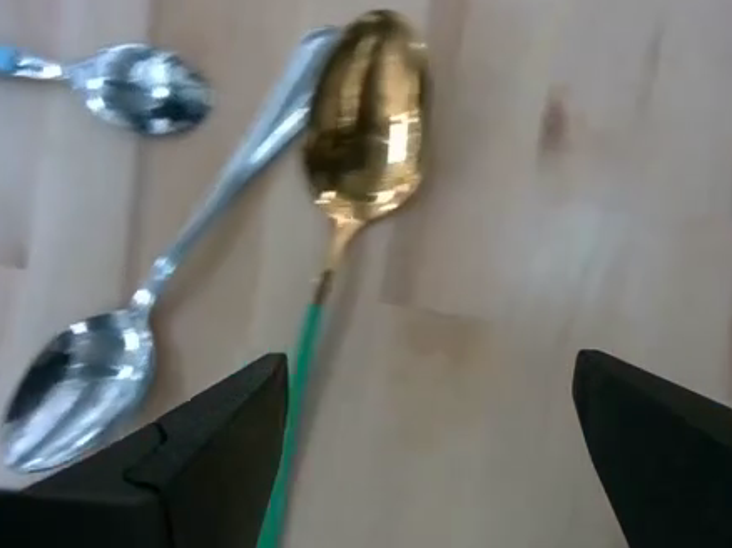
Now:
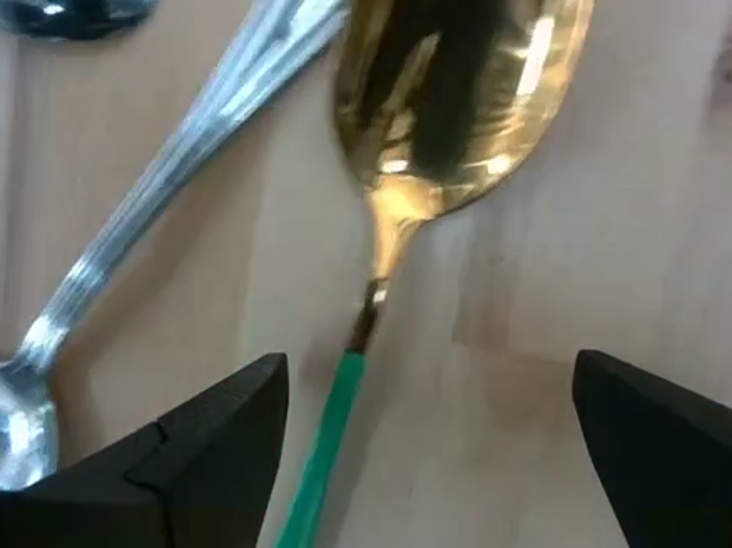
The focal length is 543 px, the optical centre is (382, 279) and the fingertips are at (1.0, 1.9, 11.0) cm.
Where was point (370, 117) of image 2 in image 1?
[324, 163]
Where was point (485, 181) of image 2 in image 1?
[395, 198]
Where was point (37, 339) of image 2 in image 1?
[143, 298]
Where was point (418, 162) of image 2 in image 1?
[353, 188]
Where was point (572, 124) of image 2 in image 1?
[452, 163]
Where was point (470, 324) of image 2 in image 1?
[392, 288]
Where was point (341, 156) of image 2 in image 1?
[310, 186]
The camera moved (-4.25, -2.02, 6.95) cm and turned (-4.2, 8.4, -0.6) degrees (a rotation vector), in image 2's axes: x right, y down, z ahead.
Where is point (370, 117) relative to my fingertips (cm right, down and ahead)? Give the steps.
Same point in image 1: (324, 163)
Lens distortion: small
Corrected for the turn = (324, 163) rotated by (4.2, -8.4, 0.6) degrees = (241, 116)
Disparity in x = 241 − 370 = -129 px
Pixels from centre = 241 − 382 = -141 px
Depth = (focal length × move right − pixels from centre × move ahead) / disparity = (543 × (-4.25) − (-141) × 6.95) / (-129) = (-2307.75 − (-979.95)) / (-129) = -1327.8 / (-129) = 10.3 cm
Right of the camera = (x − centre x) × depth / focal length = (370 − 382) × 10.3 / 543 = -0.2 cm
Down from the camera = (y − centre y) × depth / focal length = (117 − 279) × 10.3 / 543 = -3.1 cm
Offset = (right, down, depth) − fingertips = (-0.2, -3.1, 10.3) − (1.0, 1.9, 11.0) = (-1.2, -5.0, -0.7) cm
Between the fingers? no
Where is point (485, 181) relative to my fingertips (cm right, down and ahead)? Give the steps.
Same point in image 1: (395, 198)
Lens distortion: small
Corrected for the turn = (395, 198) rotated by (4.2, -8.4, 0.6) degrees = (316, 156)
Disparity in x = 316 − 485 = -169 px
Pixels from centre = 316 − 382 = -66 px
Depth = (focal length × move right − pixels from centre × move ahead) / disparity = (543 × (-4.25) − (-66) × 6.95) / (-169) = (-2307.75 − (-458.7)) / (-169) = -1849.05 / (-169) = 10.9 cm
Right of the camera = (x − centre x) × depth / focal length = (485 − 382) × 10.9 / 543 = 2.1 cm
Down from the camera = (y − centre y) × depth / focal length = (181 − 279) × 10.9 / 543 = -2.0 cm
Offset = (right, down, depth) − fingertips = (2.1, -2.0, 10.9) − (1.0, 1.9, 11.0) = (1.1, -3.9, -0.1) cm
Between the fingers? no
